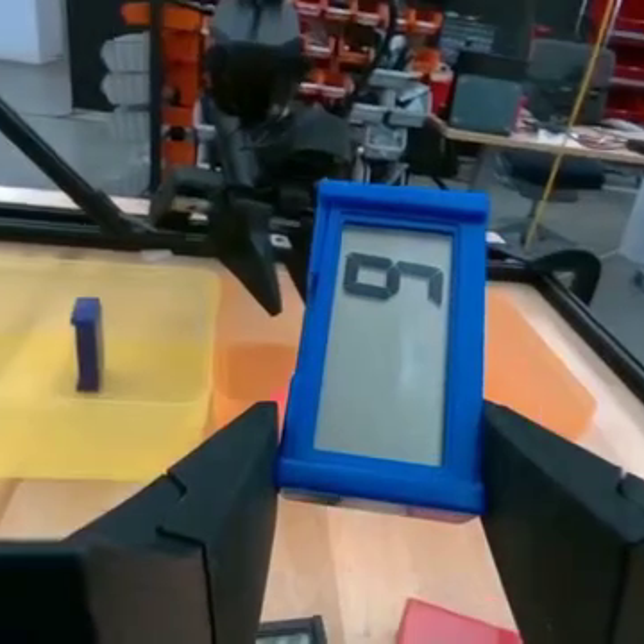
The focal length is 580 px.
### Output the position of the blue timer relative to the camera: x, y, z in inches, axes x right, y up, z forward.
(0.5, -0.4, 3.9)

